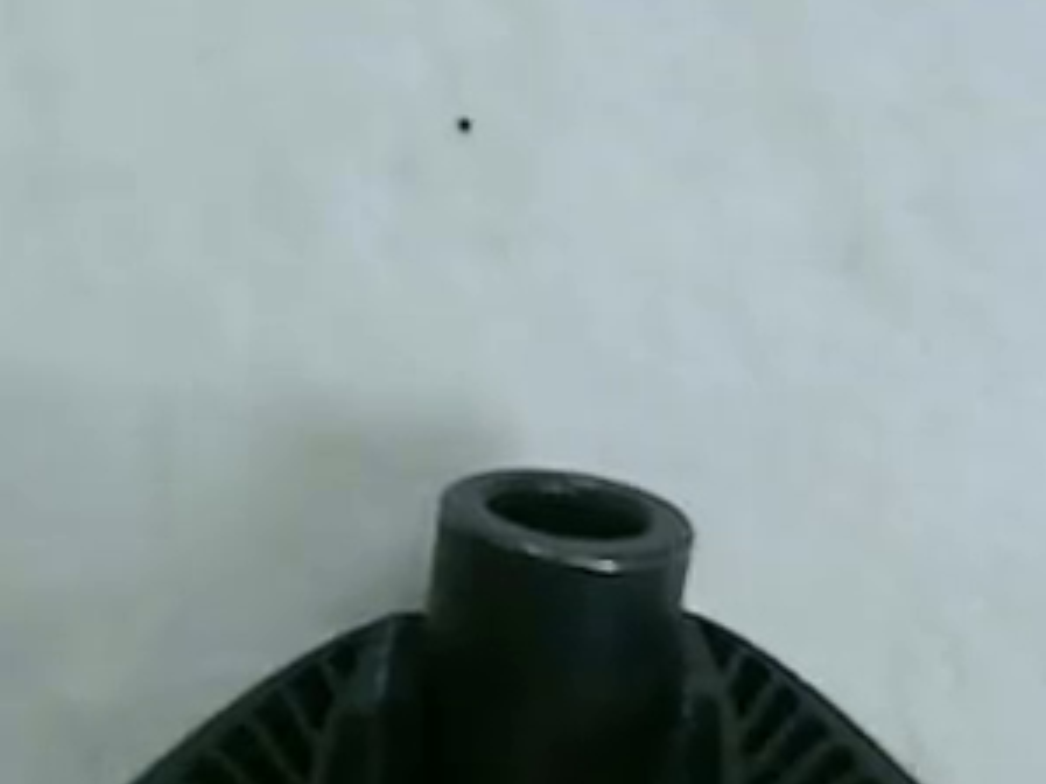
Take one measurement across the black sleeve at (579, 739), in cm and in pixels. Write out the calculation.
Physical span ≈ 2.1 cm
Edges: (422, 713), (673, 756)
Span in pixels = √((673 − 422)² + (756 − 713)²) = 255 px
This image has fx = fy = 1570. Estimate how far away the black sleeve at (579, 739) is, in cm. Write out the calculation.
Distance = focal length × physical span / span in pixels = 1570 × 2.1 / 255 = 12.9 cm
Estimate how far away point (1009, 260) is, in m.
0.168
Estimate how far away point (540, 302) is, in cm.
16.4
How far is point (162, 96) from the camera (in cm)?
15.7
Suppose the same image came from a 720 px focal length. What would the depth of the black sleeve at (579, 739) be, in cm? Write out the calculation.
Distance = focal length × physical span / span in pixels = 720 × 2.1 / 255 = 5.9 cm
